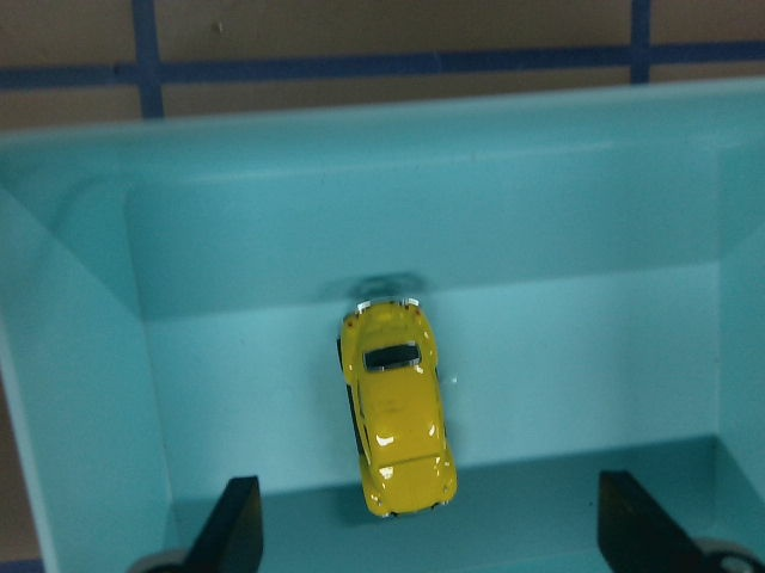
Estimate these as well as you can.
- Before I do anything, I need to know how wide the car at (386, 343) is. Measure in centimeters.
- Around 4 centimeters
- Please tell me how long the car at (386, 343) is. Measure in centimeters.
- Around 10 centimeters
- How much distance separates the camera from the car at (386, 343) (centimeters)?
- Around 24 centimeters
